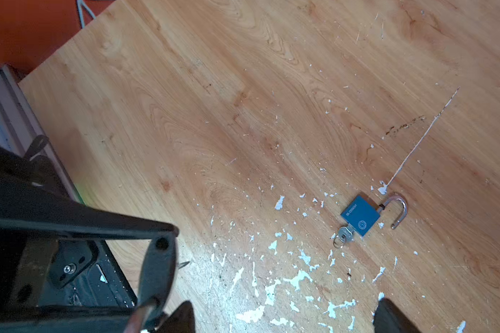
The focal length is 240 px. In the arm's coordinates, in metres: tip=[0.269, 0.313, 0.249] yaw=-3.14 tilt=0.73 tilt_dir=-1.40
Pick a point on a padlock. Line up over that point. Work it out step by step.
Padlock: pixel (360, 214)
Where the gripper would land: (309, 261)
Error right in the image ~ 0.066 m
Error up in the image ~ 0.055 m
Image right, in the arm's axes = (cos(yaw), sin(yaw)) = (cos(-3.14), sin(-3.14)) = (-1.000, -0.002)
Image up, in the arm's axes = (-sin(yaw), cos(yaw)) = (0.002, -1.000)
Move = error right * image right + error up * image up = 0.066 * (-1.000, -0.002) + 0.055 * (0.002, -1.000) = (-0.066, -0.055) m
Goal = tip + move = (0.269, 0.313) + (-0.066, -0.055) = (0.203, 0.258) m
Length of the move = sqrt((-0.066)**2 + (-0.055)**2) = 0.086 m
Lined up already (within 0.02 m)? 0.086 >= 0.02, so no
